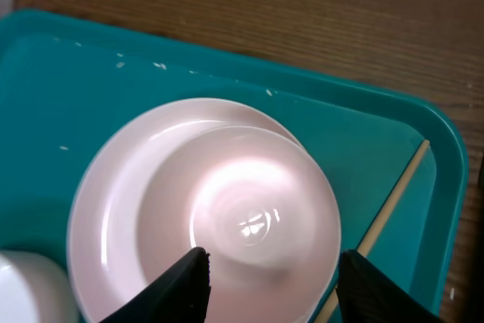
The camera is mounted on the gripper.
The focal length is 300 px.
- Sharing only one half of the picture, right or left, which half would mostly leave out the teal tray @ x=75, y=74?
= right
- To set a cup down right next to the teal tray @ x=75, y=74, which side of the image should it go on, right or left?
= left
